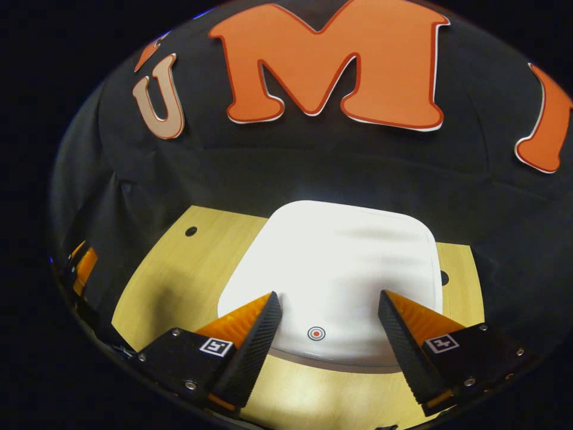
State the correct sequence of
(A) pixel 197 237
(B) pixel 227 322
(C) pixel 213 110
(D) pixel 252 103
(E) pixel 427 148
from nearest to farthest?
(B) pixel 227 322 < (E) pixel 427 148 < (D) pixel 252 103 < (C) pixel 213 110 < (A) pixel 197 237

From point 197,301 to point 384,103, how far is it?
2.071ft

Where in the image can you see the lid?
(342, 263)

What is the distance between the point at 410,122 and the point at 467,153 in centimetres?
11.8

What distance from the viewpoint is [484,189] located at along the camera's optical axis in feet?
0.691

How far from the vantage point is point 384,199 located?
1.163ft

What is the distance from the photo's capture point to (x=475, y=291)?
0.911ft

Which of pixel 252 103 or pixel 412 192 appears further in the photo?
pixel 412 192

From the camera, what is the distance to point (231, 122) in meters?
0.317

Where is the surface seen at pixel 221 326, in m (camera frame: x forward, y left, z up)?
(0.094, 0.044, -0.075)

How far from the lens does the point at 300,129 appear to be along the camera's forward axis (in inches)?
11.24

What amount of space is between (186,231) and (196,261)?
18.7cm

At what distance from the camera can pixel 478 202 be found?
241 millimetres

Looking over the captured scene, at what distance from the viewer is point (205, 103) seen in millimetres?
289

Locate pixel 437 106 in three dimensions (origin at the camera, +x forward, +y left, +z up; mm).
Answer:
(152, -185, 169)

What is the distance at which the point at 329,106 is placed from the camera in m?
0.228

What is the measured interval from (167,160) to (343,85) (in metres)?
0.568

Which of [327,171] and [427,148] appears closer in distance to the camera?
[427,148]
